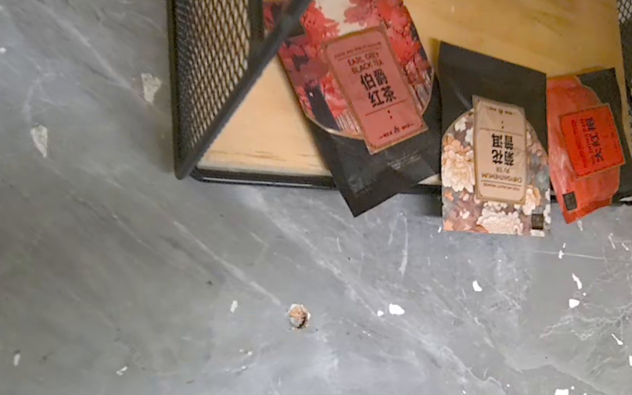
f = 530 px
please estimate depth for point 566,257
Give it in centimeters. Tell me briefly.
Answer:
Close to 30.8cm.
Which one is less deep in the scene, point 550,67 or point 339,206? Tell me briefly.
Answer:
Point 339,206 is in front.
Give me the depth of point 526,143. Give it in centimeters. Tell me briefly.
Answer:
I'd say 28.3cm.
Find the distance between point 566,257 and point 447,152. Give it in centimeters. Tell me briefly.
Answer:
Close to 11.7cm.
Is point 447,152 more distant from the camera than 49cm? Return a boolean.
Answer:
False
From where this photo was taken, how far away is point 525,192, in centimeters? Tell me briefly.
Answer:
Estimated at 27.7cm.
